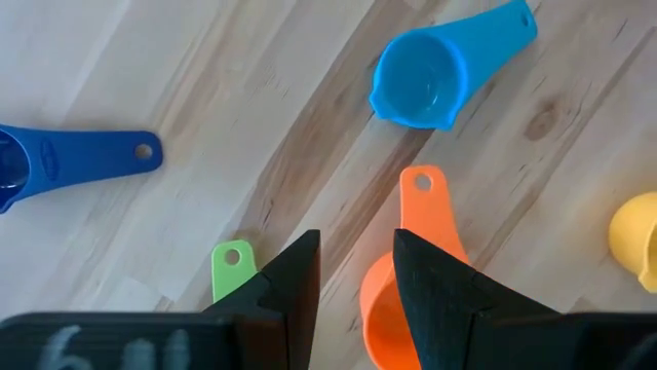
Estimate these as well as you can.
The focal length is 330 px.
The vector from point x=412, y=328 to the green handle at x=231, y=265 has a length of 0.167 m.
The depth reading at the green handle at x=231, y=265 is 0.229 m.
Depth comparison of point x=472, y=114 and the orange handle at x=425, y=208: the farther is point x=472, y=114.
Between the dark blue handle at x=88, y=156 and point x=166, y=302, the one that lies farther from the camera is point x=166, y=302.
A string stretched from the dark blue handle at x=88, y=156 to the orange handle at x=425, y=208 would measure 0.222 m.
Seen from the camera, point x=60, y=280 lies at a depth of 0.248 m.
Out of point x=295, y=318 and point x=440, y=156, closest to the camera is point x=295, y=318.
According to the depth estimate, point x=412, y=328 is 0.090 m from the camera.
